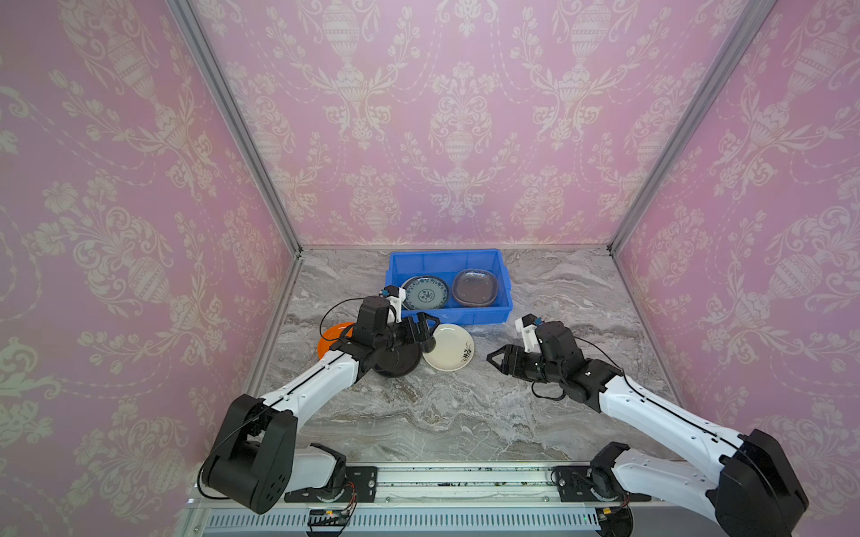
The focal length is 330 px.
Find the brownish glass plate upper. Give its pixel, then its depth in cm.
(474, 287), 110.0 cm
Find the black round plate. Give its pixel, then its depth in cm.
(397, 359), 77.0 cm
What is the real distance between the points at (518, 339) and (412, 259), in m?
0.422
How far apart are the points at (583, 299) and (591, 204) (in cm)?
32.3
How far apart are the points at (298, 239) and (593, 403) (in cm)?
110.5
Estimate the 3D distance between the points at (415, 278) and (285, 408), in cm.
68.5
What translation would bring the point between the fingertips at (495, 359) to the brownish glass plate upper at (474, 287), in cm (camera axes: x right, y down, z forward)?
-2.0, -17.2, 27.9
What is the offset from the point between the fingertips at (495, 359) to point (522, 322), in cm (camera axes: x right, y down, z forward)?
5.9, -9.6, -3.6
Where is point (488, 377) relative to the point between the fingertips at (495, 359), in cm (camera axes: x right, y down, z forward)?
-0.3, 7.4, 9.6
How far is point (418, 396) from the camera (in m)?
0.887
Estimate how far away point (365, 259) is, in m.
1.209
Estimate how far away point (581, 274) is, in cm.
115.6
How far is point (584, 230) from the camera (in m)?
1.223
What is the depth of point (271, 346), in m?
1.009
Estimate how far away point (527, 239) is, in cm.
124.8
